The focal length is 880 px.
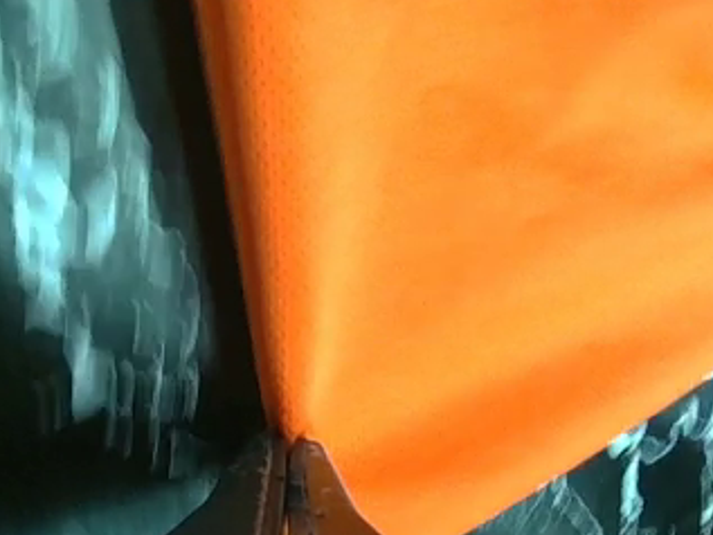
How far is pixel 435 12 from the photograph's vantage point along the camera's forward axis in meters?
0.134

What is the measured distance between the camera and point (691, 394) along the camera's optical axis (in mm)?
270

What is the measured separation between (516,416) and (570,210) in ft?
0.142

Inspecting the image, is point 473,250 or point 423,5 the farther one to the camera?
point 473,250

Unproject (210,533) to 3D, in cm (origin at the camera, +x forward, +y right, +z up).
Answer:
(9.7, -1.7, -3.0)

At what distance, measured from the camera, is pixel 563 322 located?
0.593ft

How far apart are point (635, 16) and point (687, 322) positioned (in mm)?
84

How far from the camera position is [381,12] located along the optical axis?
0.128 meters

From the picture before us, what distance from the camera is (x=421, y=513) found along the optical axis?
0.558 ft

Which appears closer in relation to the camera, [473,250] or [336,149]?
[336,149]

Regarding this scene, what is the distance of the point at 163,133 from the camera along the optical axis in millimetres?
122

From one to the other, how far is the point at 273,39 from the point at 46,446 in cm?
6.4

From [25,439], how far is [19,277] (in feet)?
0.077

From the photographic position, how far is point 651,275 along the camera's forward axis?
0.197 metres

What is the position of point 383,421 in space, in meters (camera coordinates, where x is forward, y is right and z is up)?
(0.155, 0.005, -0.027)

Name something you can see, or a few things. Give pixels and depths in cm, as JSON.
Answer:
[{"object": "cloth", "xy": [567, 120], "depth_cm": 16.1}]

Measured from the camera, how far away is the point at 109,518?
13.1 centimetres

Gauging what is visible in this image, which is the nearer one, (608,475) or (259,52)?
(259,52)
